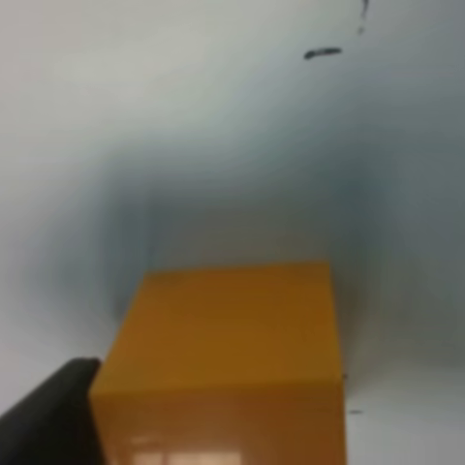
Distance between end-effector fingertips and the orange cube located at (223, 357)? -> About 2.6 cm.
